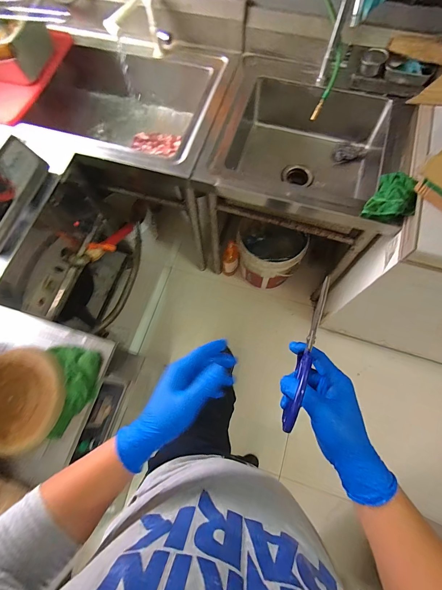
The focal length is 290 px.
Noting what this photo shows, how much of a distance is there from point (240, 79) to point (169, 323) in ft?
3.807

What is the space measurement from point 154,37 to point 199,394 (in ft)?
4.176

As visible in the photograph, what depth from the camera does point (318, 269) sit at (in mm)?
1577

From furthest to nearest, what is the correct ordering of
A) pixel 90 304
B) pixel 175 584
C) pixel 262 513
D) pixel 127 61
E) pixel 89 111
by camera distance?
pixel 90 304, pixel 89 111, pixel 127 61, pixel 262 513, pixel 175 584

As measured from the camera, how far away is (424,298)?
1.048 meters

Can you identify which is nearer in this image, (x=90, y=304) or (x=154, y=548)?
(x=154, y=548)

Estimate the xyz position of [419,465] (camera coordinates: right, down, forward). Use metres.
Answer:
(1.009, 0.864, 1.466)

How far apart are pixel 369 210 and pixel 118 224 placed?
1139mm

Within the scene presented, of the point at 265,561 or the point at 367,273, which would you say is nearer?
the point at 265,561

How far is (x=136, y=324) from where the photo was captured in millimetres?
1631

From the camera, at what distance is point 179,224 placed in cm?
176.0

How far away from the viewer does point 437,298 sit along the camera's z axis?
1029mm

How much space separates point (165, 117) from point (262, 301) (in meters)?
0.972

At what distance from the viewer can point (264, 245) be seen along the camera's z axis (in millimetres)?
1498

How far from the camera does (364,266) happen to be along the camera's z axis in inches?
41.15

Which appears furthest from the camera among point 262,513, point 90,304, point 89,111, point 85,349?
point 90,304

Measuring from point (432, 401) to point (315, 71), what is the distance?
1599mm

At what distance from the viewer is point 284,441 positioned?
1373 mm

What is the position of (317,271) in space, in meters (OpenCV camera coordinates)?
(0.528, -0.128, 1.584)

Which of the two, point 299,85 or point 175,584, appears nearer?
point 175,584

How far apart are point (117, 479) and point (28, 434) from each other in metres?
0.398

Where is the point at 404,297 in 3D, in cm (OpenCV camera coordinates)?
(69.9, 1.0, 110.0)

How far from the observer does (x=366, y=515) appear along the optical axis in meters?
0.330
